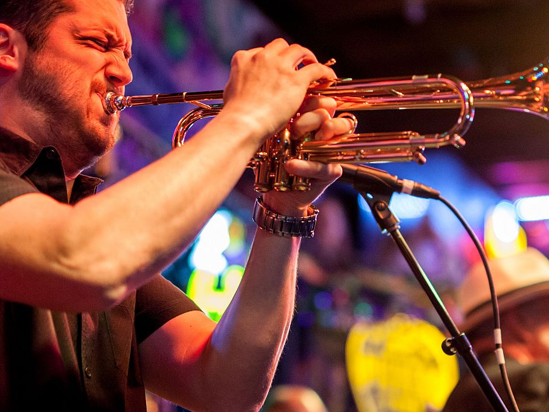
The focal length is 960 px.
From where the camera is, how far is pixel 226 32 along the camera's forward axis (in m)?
8.22

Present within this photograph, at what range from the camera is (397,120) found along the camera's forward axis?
10572mm

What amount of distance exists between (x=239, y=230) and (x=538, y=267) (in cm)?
406

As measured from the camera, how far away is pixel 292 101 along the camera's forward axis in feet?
6.92

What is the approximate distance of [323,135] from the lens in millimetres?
2462

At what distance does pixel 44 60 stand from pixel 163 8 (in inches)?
192

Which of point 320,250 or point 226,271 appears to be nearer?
point 226,271

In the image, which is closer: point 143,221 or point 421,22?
point 143,221

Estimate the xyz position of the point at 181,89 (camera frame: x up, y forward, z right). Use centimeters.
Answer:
(86, 717, -69)

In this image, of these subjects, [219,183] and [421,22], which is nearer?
[219,183]

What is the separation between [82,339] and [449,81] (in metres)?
1.14

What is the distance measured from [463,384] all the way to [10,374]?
213 cm

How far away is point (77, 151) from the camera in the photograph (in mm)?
2410

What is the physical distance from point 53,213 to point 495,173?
534 inches

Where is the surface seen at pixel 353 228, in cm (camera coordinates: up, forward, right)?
(-27, 1141, 94)

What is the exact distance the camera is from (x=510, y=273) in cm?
412

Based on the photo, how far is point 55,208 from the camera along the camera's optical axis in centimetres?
185

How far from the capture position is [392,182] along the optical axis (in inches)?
90.1

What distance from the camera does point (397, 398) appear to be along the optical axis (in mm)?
8271

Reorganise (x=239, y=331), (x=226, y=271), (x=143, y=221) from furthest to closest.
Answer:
(x=226, y=271)
(x=239, y=331)
(x=143, y=221)

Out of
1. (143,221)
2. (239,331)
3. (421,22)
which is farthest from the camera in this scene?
(421,22)

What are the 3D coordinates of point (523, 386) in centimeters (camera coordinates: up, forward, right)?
(-66, 349, 91)

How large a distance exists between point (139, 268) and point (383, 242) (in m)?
9.66
